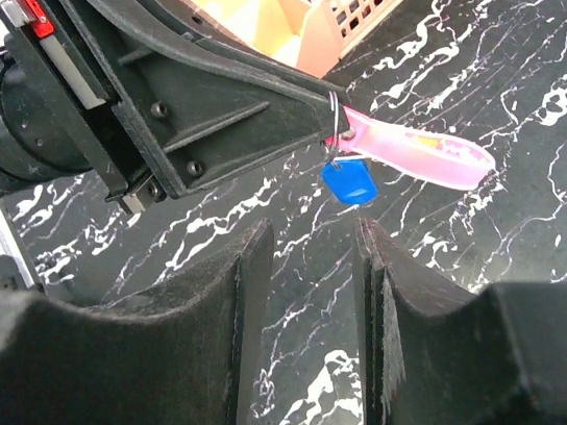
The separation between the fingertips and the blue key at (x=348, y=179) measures 5 centimetres.
